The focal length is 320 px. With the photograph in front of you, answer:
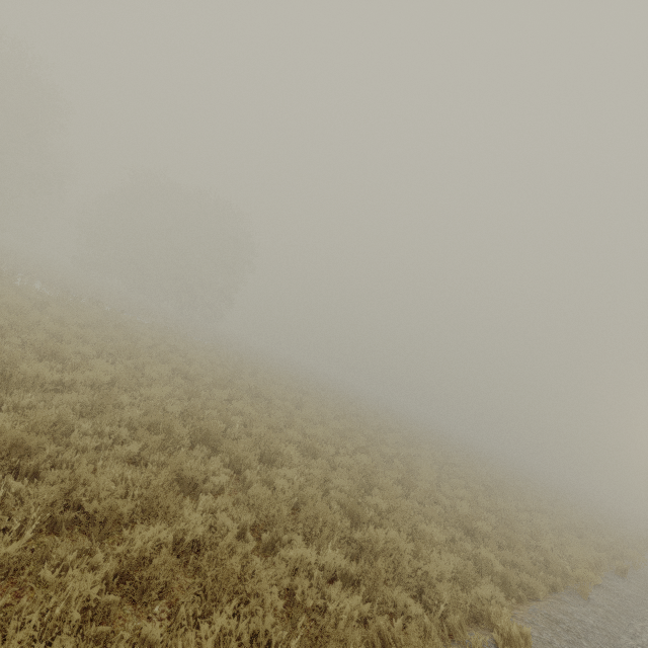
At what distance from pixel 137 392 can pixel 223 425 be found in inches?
103

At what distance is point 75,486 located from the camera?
424 centimetres

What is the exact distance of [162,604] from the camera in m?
3.53

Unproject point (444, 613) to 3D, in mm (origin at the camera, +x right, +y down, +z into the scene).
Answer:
(1908, 4559, 5109)

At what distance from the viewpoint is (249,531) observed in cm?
545

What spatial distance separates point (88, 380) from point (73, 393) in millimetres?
1198

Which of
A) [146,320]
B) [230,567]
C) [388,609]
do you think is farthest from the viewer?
[146,320]

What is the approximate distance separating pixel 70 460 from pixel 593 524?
26280mm

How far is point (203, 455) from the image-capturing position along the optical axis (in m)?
6.77

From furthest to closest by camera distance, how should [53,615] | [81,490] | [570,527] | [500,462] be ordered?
1. [500,462]
2. [570,527]
3. [81,490]
4. [53,615]

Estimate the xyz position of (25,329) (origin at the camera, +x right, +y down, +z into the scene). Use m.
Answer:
(-8.39, 0.16, 9.12)

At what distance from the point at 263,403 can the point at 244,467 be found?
22.8 feet

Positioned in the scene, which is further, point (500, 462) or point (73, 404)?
point (500, 462)

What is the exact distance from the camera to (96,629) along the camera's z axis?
9.91 feet

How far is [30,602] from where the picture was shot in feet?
9.00

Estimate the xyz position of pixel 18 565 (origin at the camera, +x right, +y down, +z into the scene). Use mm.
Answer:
(-2983, 2360, 3166)

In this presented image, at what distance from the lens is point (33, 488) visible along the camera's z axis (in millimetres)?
4012

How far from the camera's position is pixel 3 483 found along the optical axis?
3.98m

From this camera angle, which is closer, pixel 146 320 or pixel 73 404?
pixel 73 404

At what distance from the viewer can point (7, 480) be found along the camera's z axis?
4.01m

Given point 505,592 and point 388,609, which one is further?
point 505,592

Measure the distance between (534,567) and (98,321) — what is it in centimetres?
1952
